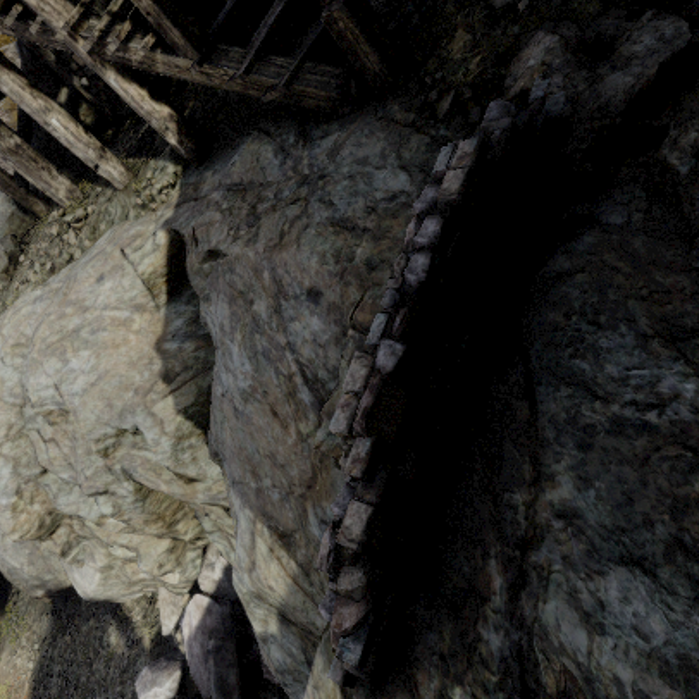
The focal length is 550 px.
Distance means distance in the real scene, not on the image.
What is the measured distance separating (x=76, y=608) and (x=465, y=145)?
15583 mm

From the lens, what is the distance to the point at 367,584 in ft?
8.46

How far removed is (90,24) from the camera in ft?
20.8

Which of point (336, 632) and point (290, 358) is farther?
point (290, 358)

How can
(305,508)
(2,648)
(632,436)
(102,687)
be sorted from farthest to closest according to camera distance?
(2,648) → (102,687) → (305,508) → (632,436)

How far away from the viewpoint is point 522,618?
8.45ft

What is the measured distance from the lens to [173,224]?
24.4 feet

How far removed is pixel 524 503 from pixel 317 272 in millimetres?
2639

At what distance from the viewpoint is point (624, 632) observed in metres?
2.34

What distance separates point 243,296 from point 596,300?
3594mm

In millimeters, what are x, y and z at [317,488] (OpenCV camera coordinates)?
(-299, 1187, 4688)

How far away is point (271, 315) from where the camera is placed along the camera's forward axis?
5.25m

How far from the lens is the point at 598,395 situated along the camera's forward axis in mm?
2875

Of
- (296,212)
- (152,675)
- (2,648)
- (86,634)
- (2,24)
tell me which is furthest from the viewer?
(2,648)

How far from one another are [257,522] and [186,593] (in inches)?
263

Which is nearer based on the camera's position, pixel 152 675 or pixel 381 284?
pixel 381 284

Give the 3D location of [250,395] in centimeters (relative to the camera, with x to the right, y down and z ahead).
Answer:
(-103, 46, 548)

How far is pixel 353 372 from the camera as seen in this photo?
9.22 ft

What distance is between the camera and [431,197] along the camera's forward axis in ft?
10.1

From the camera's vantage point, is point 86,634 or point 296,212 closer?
point 296,212

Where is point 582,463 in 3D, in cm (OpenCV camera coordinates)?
(108, 54, 276)

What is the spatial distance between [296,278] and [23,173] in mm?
8302

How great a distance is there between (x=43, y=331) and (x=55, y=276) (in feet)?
5.26
